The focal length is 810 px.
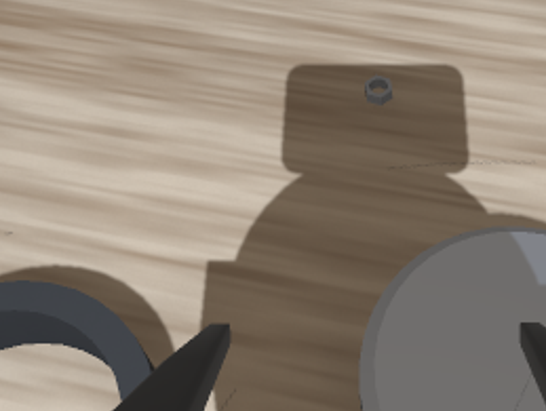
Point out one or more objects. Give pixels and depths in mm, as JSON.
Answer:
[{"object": "can", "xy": [488, 407], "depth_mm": 201}, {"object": "nut", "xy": [378, 85], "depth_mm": 300}]

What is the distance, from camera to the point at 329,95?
0.990 ft

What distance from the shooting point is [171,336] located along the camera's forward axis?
26.0cm

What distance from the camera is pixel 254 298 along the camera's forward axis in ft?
0.862

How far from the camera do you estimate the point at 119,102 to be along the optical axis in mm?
312

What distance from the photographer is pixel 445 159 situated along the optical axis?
0.921ft
